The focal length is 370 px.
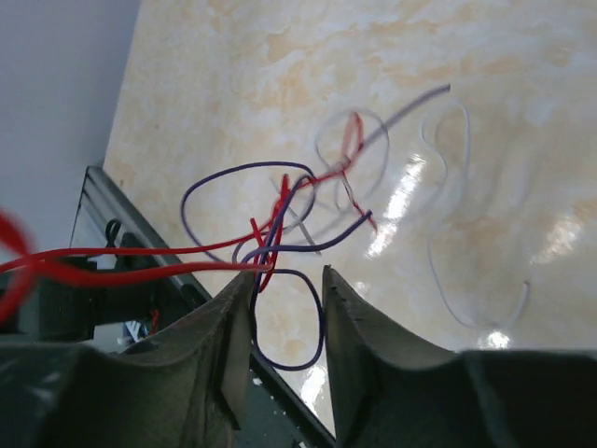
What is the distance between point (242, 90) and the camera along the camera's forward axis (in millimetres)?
350

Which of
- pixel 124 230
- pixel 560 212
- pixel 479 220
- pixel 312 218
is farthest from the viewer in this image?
pixel 124 230

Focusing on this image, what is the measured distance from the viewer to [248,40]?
13.63 inches

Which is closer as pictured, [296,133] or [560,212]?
[560,212]

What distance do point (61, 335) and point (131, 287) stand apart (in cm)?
8.2

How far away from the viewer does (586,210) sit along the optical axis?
0.170 m

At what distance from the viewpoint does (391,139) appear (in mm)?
241

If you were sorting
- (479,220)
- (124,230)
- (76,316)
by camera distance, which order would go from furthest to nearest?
1. (124,230)
2. (76,316)
3. (479,220)

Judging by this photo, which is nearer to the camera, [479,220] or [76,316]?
[479,220]

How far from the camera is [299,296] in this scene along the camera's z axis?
0.290 meters

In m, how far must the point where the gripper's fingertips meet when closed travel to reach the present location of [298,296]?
0.146

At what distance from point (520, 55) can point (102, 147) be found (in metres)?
0.632

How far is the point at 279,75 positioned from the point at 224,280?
19.6 cm

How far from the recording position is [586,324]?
0.554ft

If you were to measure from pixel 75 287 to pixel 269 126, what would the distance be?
239 millimetres

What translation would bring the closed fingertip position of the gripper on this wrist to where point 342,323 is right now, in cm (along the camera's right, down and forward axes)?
(1.6, 0.6, -4.8)

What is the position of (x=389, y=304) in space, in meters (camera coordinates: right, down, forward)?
(0.059, 0.050, 0.237)

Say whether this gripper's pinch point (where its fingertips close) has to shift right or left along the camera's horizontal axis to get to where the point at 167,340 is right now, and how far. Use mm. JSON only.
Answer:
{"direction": "left", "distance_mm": 25}

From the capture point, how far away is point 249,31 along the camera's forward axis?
34.6 cm

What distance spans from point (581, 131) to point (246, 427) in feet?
1.054

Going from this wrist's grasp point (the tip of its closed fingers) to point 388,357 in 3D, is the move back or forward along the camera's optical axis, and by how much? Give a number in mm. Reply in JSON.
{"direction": "back", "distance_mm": 80}

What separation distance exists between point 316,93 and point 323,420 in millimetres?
249

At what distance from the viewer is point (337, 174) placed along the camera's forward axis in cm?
27.0

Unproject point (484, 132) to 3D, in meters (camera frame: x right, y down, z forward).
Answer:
(0.104, -0.053, 0.202)

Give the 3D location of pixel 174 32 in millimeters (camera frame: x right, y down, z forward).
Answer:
(-151, -239, 444)

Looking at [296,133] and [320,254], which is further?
[296,133]

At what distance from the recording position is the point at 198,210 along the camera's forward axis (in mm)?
392
